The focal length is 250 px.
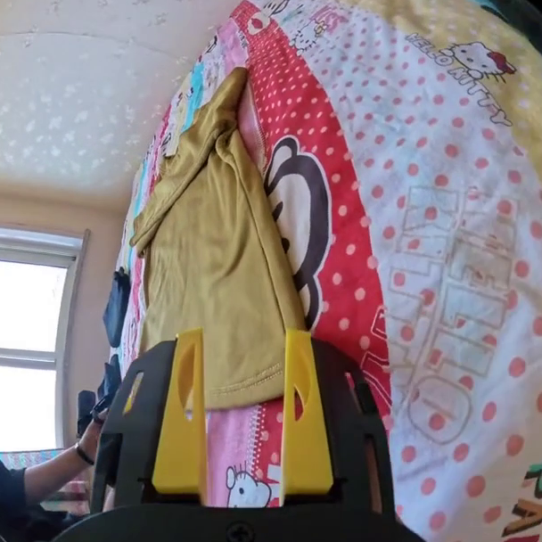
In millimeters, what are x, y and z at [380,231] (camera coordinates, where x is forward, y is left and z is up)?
(143, -64, 26)

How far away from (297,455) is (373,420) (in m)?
0.030

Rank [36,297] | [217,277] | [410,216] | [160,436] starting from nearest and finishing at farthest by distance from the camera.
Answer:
[160,436], [410,216], [217,277], [36,297]

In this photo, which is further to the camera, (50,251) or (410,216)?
(50,251)

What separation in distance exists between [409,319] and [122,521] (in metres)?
0.137

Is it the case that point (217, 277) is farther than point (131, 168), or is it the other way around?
point (131, 168)

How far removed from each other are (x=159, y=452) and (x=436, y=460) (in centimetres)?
11.6

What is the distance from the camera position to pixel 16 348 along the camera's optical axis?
1.055 m

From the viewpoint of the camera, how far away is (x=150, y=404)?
67 millimetres

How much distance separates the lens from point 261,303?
20.5 centimetres

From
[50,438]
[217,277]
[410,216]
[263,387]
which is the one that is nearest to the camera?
[410,216]

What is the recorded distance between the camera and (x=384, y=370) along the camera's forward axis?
4.53 inches

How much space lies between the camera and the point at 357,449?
58mm

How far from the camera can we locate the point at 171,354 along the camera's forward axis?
0.091 meters

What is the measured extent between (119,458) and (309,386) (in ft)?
0.225

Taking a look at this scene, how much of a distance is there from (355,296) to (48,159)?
74.88 inches

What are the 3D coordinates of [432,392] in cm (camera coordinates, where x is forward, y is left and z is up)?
(9.2, -7.6, -4.9)

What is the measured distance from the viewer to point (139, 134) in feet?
4.047

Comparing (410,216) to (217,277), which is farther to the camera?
(217,277)

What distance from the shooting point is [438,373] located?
9.3cm

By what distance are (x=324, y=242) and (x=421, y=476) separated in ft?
0.494

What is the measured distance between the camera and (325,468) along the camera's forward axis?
53 mm

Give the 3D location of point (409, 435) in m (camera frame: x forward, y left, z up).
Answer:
(0.091, -0.069, -0.072)
